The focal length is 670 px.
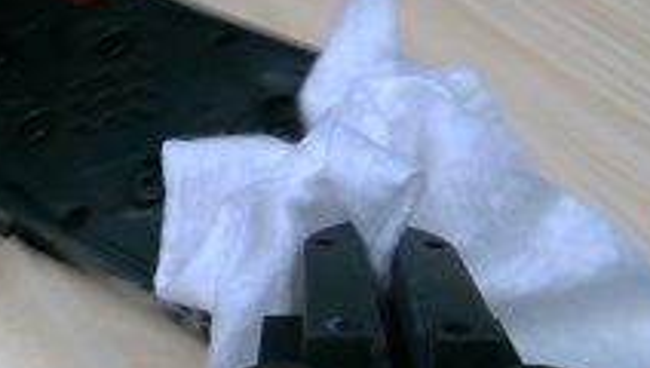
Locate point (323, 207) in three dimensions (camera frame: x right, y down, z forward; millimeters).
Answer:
(0, 3, 93)

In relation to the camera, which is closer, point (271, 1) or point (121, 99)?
point (121, 99)

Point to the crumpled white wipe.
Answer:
[424, 216]

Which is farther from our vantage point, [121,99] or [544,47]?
[544,47]

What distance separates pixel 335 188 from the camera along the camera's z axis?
0.094 meters

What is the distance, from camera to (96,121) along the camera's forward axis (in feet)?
0.463

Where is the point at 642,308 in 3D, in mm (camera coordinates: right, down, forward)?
(48, 19, 102)

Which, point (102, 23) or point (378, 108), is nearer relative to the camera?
point (378, 108)

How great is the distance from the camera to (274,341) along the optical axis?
0.079 meters

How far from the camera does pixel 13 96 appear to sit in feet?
0.479

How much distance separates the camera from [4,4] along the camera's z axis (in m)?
0.163

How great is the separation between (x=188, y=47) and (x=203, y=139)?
3.8cm

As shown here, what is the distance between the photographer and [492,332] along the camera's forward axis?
2.68 inches

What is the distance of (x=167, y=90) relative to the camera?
145mm

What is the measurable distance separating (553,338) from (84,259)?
0.088m

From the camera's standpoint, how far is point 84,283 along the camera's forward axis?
155mm

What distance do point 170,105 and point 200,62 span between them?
0.044 feet

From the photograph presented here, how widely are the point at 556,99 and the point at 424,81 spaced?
0.091 meters
